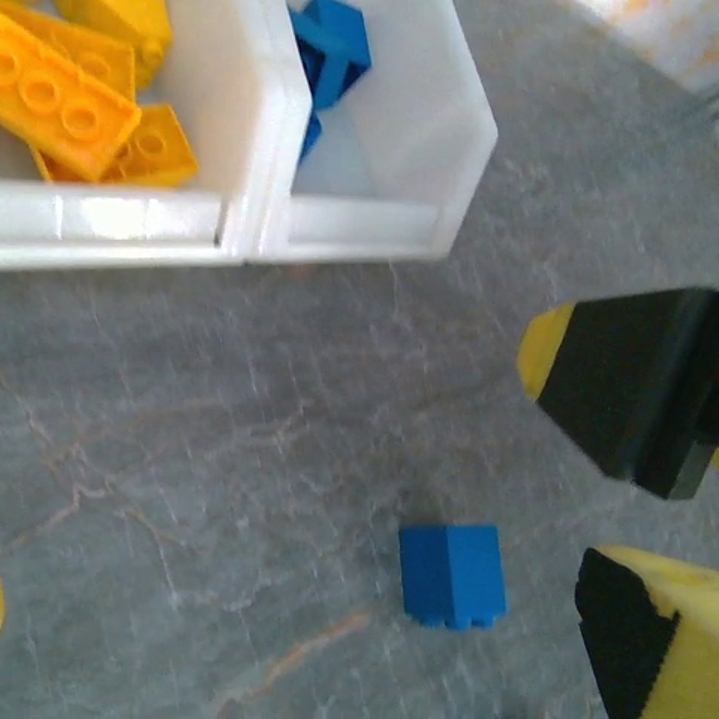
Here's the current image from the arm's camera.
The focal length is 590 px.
If you covered the half of the photo that does show the yellow brick seen at [33, 90], which half would stay visible, right or left?
(1) left
(2) right
2
Were the photo reflected across its vertical midline, where would the yellow brick seen at [33, 90] end up, left or right?
(1) right
(2) left
1
